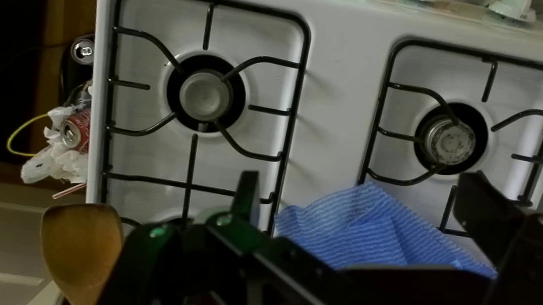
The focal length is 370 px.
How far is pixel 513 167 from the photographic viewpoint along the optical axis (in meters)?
0.488

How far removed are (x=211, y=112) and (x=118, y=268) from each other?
381 mm

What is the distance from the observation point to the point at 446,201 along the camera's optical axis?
1.641 ft

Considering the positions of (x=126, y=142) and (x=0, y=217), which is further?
(x=0, y=217)

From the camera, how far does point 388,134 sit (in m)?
0.450

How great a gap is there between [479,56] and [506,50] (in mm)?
33

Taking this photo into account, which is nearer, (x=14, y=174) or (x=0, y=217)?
(x=0, y=217)

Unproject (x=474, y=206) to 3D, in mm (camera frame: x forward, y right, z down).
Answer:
(140, 79, 21)

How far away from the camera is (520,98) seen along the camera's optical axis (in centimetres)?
46.3

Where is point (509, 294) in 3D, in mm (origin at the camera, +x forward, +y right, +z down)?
(74, 49, 29)

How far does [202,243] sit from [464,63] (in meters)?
0.450

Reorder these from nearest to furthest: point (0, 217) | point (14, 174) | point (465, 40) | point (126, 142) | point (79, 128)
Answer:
point (465, 40) → point (126, 142) → point (79, 128) → point (0, 217) → point (14, 174)

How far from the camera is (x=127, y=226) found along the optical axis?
0.504 meters

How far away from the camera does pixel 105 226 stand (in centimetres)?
35.1

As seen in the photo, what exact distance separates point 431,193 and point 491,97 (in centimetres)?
14.8

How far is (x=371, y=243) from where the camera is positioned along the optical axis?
463 mm

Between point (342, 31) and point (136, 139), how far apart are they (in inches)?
11.66

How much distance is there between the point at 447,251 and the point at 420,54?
255 mm

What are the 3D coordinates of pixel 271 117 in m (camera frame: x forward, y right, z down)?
(0.476, 0.000, -0.046)

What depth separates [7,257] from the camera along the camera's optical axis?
3.426 feet

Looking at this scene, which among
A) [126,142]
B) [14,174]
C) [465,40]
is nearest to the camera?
[465,40]

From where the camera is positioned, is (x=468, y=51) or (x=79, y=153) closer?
(x=468, y=51)

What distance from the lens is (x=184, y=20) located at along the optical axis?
444 mm
